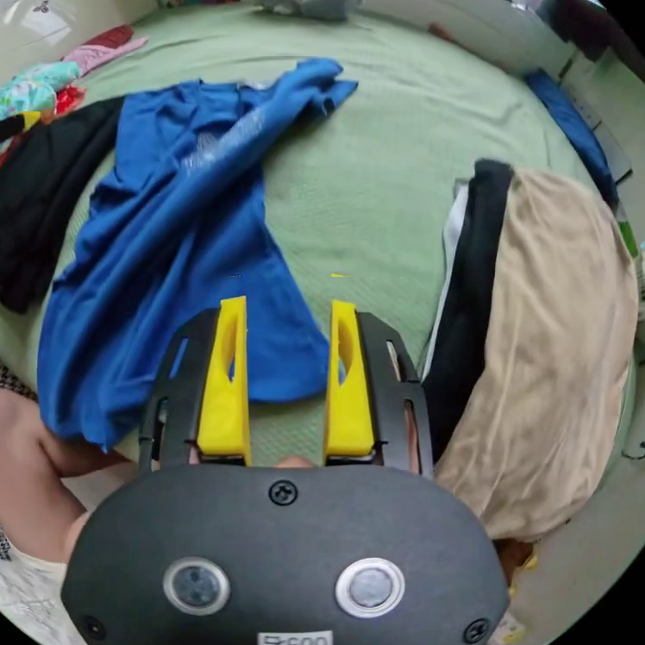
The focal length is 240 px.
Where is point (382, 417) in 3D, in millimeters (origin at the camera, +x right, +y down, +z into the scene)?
(19, 29, 71)

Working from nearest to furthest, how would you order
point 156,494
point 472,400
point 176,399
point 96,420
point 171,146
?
1. point 156,494
2. point 176,399
3. point 472,400
4. point 96,420
5. point 171,146

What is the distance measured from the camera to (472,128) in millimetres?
302

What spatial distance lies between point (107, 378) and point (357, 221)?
30.1 centimetres

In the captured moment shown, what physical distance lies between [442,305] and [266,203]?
202 mm

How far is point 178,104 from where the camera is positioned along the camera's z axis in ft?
0.72

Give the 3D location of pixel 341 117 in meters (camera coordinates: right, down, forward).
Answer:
(0.037, -0.281, 0.264)

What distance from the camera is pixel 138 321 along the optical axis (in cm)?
18.8

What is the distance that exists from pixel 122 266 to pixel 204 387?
20.5 centimetres

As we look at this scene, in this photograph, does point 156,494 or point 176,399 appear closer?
point 156,494

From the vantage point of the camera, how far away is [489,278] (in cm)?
16.9

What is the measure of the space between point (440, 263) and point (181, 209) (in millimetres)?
264

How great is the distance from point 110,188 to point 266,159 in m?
0.20

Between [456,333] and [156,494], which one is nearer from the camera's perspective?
[156,494]

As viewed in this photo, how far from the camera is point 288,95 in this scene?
0.711ft

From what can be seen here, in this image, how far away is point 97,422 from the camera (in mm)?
172

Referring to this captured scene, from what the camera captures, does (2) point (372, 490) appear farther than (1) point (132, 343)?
No

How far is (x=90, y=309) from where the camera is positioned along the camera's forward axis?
178 millimetres

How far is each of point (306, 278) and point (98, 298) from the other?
0.709 feet

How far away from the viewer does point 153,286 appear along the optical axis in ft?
0.64

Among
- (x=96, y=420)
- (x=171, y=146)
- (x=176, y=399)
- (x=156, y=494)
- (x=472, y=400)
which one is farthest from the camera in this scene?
(x=171, y=146)

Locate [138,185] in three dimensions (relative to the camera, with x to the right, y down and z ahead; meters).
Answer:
(-0.213, -0.162, 0.202)

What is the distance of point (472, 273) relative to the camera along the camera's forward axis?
186mm
